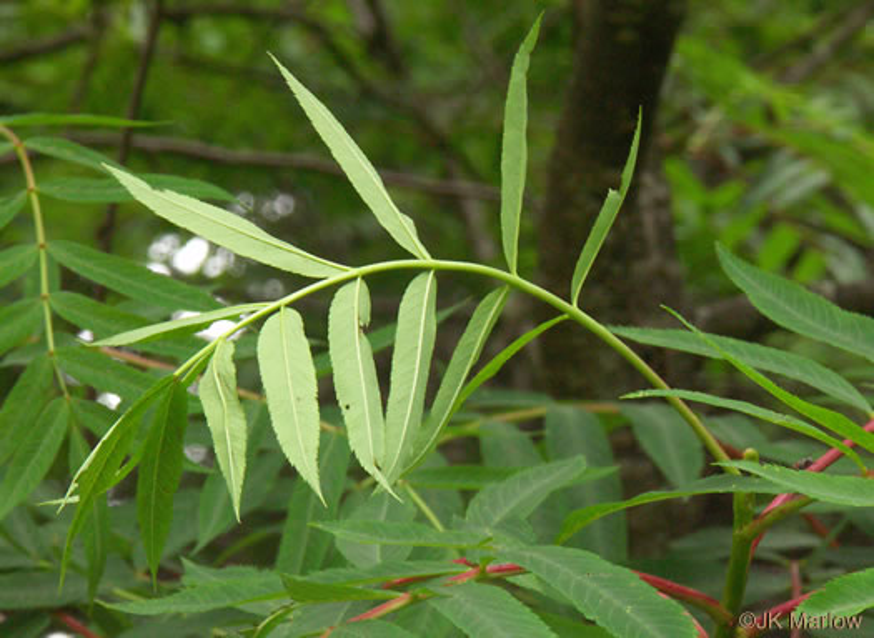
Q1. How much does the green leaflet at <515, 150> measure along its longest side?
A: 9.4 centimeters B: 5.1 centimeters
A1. A

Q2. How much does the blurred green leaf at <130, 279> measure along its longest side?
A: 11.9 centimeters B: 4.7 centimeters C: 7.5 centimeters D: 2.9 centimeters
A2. C

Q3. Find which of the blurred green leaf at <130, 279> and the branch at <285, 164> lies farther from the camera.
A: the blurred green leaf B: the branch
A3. B

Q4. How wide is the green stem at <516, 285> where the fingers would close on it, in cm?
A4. 0.4 centimeters.

